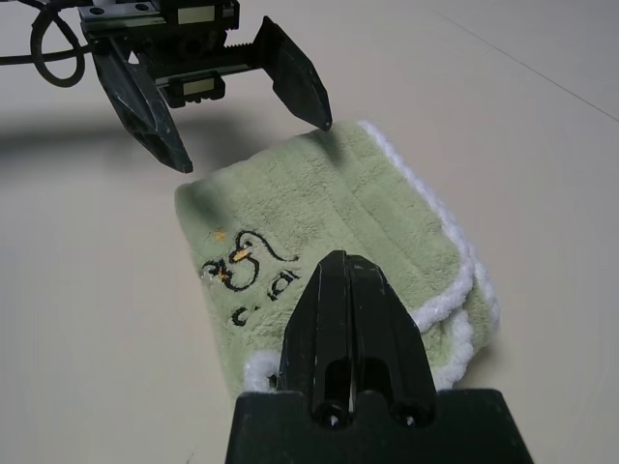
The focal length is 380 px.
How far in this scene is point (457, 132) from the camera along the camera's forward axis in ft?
1.094

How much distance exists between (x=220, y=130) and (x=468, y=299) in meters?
0.230

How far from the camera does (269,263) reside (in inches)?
7.18

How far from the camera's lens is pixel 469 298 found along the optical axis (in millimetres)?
176

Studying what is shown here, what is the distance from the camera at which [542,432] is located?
17.2 cm

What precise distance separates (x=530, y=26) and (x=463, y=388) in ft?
1.838

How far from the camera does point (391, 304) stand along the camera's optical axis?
9.0 centimetres

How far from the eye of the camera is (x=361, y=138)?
22.2 centimetres

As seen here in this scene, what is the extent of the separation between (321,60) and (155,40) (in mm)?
250

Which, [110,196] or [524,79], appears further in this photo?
[524,79]

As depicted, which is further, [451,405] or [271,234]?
[271,234]

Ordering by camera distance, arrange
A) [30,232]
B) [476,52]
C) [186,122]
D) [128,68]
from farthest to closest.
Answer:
[476,52], [186,122], [30,232], [128,68]

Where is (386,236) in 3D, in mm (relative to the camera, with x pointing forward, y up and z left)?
(190, -2, -41)

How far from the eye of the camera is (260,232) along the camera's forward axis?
0.638ft

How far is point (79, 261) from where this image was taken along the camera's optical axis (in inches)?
8.59

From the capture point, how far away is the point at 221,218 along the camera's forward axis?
0.200 m

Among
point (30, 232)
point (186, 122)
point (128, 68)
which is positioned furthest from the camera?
point (186, 122)

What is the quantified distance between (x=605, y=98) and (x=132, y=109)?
468mm

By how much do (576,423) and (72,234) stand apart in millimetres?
289

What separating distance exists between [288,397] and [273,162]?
0.558 feet

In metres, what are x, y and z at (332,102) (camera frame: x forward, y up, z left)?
(0.352, 0.121, -0.026)

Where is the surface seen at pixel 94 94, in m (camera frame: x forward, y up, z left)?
(0.340, 0.126, 0.190)

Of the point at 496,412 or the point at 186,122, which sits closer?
the point at 496,412
